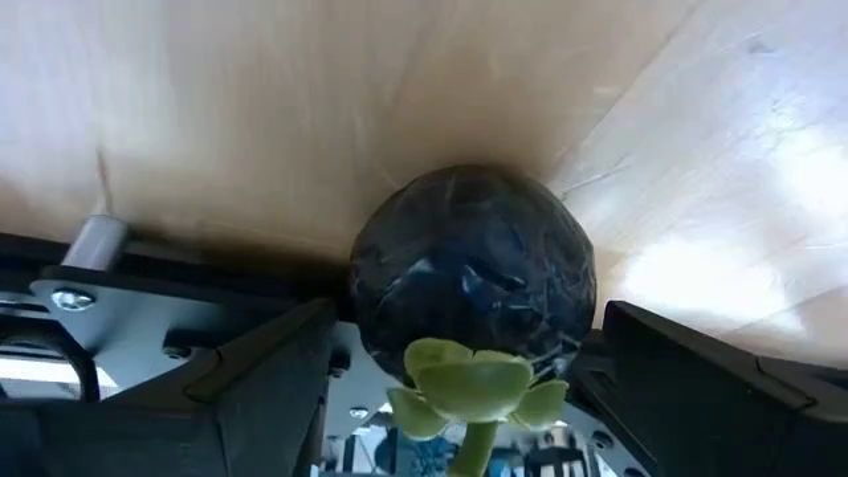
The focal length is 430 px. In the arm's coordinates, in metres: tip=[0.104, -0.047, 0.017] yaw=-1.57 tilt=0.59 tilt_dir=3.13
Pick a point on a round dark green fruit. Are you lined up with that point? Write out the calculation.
Round dark green fruit: pixel (472, 252)
Going straight down, the gripper lands at: (467, 317)
Gap right in the picture ≈ -0.001 m
Gap up in the picture ≈ 0.028 m
Picture right, in the arm's axes = (cos(yaw), sin(yaw)) = (cos(-1.57), sin(-1.57)) = (0.001, -1.000)
Picture up, in the arm's axes = (-sin(yaw), cos(yaw)) = (1.000, 0.001)
Move = gap right × picture right + gap up × picture up = -0.001 × (0.001, -1.000) + 0.028 × (1.000, 0.001) = (0.028, 0.001) m
New position = tip + move = (0.104, -0.047) + (0.028, 0.001) = (0.132, -0.046) m
Distance to move = √(0.028² + 0.001²) = 0.028 m
Lined up (within 0.02 m)? 0.028 ≥ 0.02, so no
